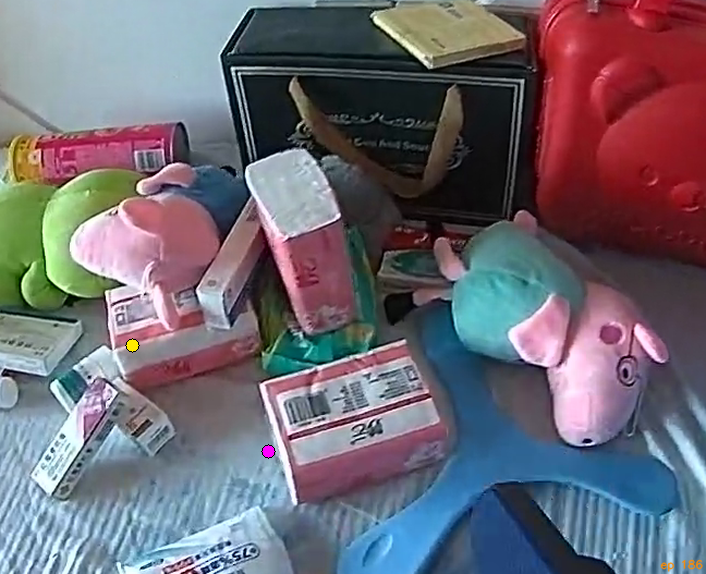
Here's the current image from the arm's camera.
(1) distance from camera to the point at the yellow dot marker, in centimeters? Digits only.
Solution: 51.2
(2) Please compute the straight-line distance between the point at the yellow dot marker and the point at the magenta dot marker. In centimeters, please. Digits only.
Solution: 13.7
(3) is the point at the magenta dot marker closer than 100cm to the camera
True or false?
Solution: true
